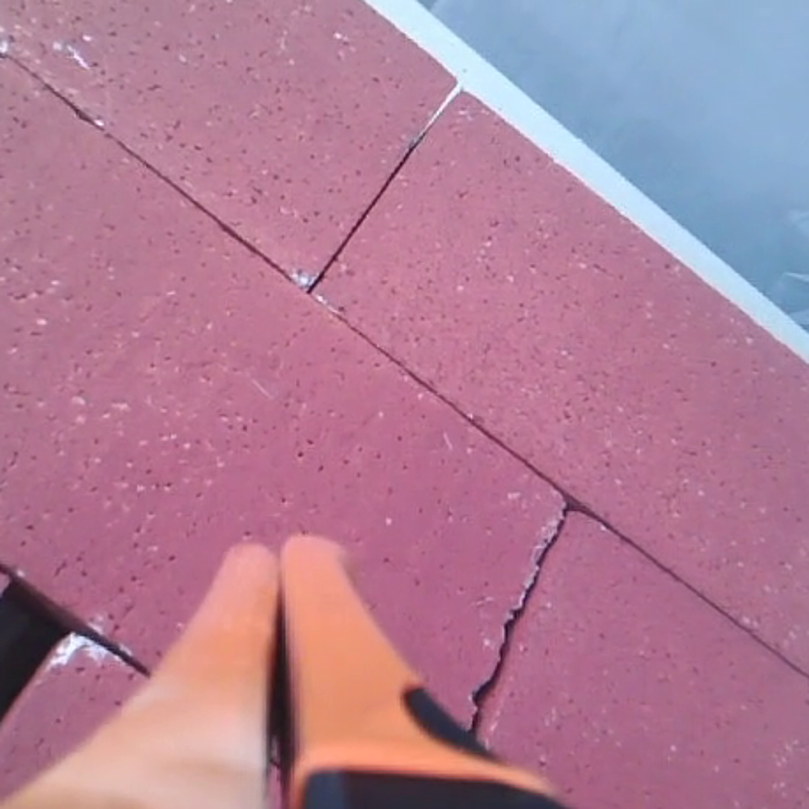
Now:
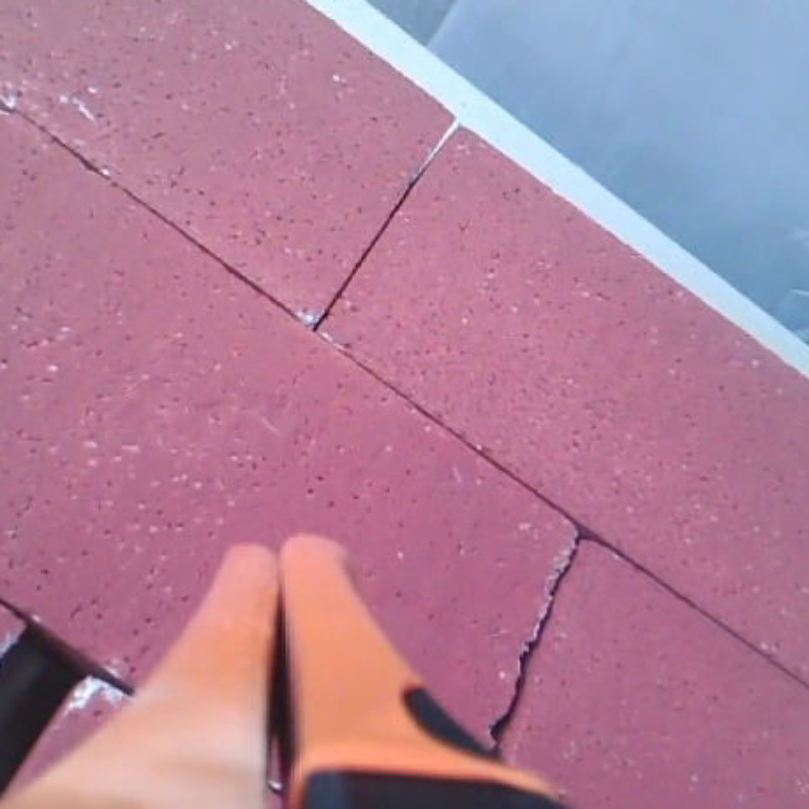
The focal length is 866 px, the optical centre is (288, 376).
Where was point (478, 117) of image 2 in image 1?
[480, 82]
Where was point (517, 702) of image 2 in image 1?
[500, 669]
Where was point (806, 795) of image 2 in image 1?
[782, 769]
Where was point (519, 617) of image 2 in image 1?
[505, 585]
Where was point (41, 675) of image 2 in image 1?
[24, 631]
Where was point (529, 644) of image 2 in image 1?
[514, 612]
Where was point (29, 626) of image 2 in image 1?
[12, 581]
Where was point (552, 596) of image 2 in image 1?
[539, 566]
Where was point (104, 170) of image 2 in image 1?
[98, 120]
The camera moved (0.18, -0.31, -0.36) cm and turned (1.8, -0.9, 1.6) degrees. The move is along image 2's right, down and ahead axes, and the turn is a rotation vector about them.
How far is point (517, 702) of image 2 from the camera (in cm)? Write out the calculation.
In image 1: (500, 669)
Lens distortion: small
With the camera's turn undone = (500, 669) rotated by (-1.8, 0.9, -1.6) degrees = (526, 695)
Disparity in x = 526 − 517 = 9 px, too small to triangulate
Estimated depth ≈ 25.6 cm
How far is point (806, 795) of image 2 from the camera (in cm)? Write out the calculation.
In image 1: (782, 769)
Lens distortion: small
With the camera's turn undone = (782, 769) rotated by (-1.8, 0.9, -1.6) degrees = (819, 792)
Disparity in x = 819 − 806 = 13 px
Pixels from centre = 819 − 288 = 531 px
Depth = (focal length × move right − pixels from centre × move ahead) ÷ disparity = (866 × 0.18 − 531 × (-0.36)) ÷ 13 = (155.88 − (-191.16)) ÷ 13 = 347.04 ÷ 13 = 26.7 cm
